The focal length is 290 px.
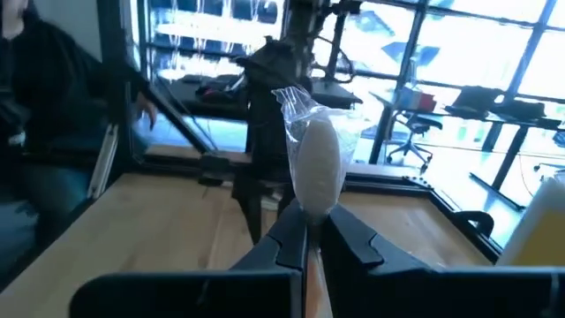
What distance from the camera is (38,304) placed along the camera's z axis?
0.325 meters

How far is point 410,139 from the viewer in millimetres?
3306

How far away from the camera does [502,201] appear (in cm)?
264.7

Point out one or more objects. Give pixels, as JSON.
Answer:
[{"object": "person", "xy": [35, 132]}, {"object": "plastic-wrapped toothbrush", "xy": [313, 168]}]

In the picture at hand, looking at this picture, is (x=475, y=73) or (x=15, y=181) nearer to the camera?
(x=15, y=181)

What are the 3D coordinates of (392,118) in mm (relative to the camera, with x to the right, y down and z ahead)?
(1010, -388, 2776)

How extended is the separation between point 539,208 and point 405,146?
3.151 metres

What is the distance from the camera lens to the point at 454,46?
332.6 centimetres

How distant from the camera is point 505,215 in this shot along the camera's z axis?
2400 mm

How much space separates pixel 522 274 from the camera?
35 millimetres

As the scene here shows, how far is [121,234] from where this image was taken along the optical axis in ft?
1.468

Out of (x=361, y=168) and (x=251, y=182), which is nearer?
(x=251, y=182)

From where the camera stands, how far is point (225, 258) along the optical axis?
0.432 m

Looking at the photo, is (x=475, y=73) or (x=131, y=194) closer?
(x=131, y=194)

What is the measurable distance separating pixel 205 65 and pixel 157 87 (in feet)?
9.928

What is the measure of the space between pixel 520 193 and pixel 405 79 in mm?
1709

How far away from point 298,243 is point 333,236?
13mm

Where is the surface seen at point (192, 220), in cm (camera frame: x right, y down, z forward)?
(-17.0, 10.9, 50.5)
